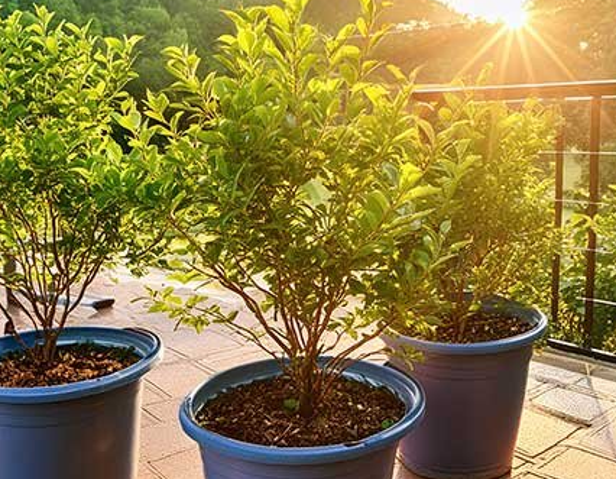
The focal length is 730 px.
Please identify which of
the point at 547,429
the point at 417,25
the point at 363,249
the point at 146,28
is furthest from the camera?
the point at 146,28

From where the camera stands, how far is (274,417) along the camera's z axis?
1.52 metres

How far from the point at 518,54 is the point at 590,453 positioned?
16.9 feet

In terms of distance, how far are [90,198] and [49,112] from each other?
0.25 m

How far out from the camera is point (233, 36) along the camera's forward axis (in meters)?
1.40

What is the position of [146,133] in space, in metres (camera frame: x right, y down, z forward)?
(-0.33, -0.21, 1.49)

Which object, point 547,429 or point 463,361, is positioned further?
point 547,429

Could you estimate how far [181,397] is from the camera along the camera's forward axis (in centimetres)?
268

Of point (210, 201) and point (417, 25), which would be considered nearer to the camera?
point (210, 201)

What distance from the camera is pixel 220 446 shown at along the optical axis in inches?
52.7

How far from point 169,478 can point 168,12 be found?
13.2m

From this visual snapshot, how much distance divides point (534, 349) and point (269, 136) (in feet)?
4.32

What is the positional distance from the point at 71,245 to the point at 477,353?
1067 millimetres

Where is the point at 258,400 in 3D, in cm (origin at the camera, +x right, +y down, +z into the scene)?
(-11, 36, 160)

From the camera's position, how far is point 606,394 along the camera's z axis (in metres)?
2.59

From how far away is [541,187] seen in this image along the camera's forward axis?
211 centimetres

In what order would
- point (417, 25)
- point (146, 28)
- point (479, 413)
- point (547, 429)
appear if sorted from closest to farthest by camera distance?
point (479, 413) < point (547, 429) < point (417, 25) < point (146, 28)

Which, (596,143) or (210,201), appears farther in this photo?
(596,143)

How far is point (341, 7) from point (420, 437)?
26.0 feet

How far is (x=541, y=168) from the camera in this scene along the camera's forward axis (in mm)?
2226

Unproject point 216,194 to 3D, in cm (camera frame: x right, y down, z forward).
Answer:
(-16, -8, 130)

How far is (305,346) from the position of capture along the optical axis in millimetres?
1554

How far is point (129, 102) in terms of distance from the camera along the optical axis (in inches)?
62.1
